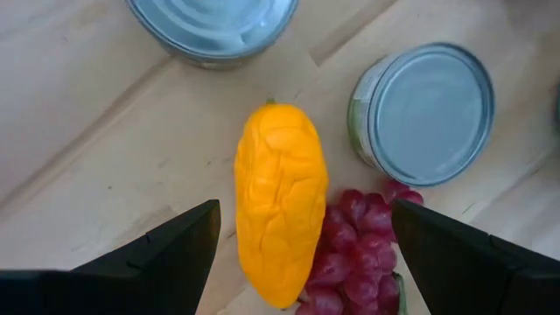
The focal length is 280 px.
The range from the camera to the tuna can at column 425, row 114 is 6.6 inches.
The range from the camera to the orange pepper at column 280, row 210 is 5.5 inches.
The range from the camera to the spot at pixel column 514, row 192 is 9.2 inches.
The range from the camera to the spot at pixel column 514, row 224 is 9.6 inches.
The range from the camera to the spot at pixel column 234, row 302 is 7.9 inches.
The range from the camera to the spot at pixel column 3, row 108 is 5.8 inches.
